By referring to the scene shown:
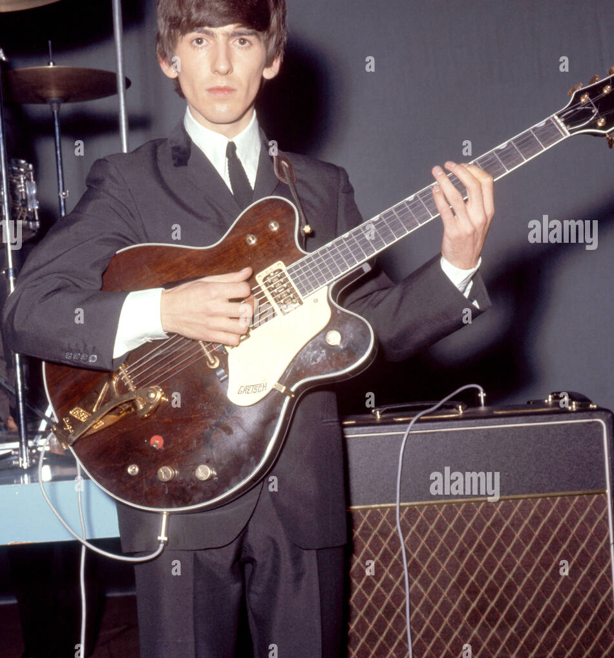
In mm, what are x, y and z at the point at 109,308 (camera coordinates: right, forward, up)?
(-353, 1312, 37)

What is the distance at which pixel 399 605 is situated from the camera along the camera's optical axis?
1901mm

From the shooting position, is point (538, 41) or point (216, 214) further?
point (538, 41)

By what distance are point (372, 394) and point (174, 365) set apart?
81.2 inches

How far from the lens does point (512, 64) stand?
12.8ft

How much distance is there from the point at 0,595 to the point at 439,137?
3.15m

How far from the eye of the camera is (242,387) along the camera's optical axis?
135 cm

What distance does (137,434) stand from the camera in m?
1.36

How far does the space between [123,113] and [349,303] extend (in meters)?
1.61

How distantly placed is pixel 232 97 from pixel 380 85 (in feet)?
8.42

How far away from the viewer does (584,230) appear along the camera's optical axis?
4.07 metres

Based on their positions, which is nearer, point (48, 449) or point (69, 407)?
point (69, 407)

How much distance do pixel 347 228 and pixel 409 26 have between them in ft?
8.70

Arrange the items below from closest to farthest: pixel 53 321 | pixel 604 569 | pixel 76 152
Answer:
pixel 53 321 < pixel 604 569 < pixel 76 152

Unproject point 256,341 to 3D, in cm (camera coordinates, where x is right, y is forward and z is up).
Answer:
(-10, 138, -2)

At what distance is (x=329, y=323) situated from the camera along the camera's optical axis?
1.38 meters

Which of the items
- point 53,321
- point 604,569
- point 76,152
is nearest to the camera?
point 53,321

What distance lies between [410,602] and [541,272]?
2.50m

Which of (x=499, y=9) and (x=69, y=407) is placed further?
(x=499, y=9)

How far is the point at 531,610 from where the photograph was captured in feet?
6.32

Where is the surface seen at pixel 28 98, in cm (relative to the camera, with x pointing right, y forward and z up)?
(-114, 300, 94)

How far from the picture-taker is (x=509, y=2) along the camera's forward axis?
154 inches

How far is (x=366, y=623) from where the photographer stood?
6.19ft
